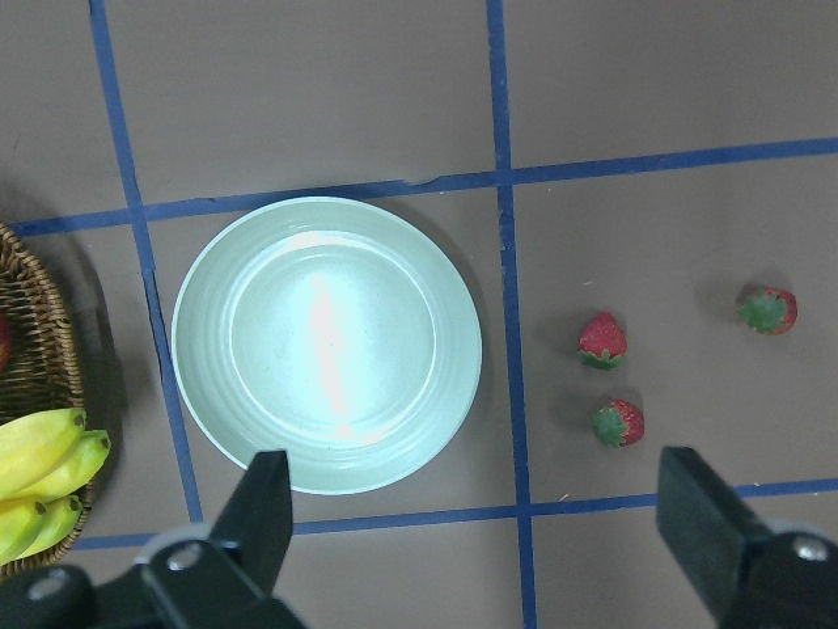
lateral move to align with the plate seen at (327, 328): 8.4 centimeters to the left
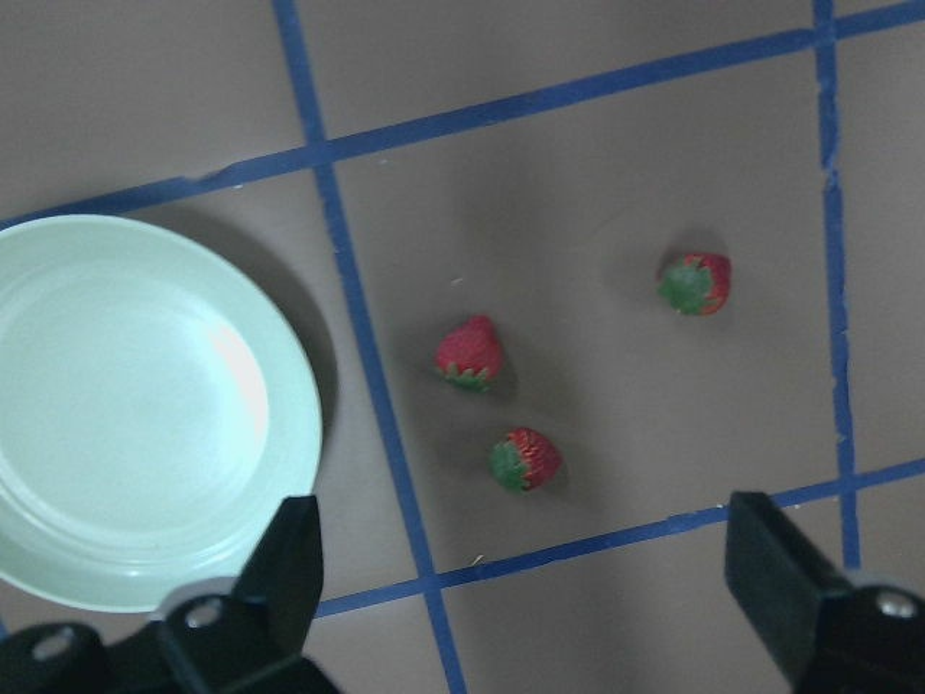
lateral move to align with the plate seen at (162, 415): 17.0 centimeters to the left
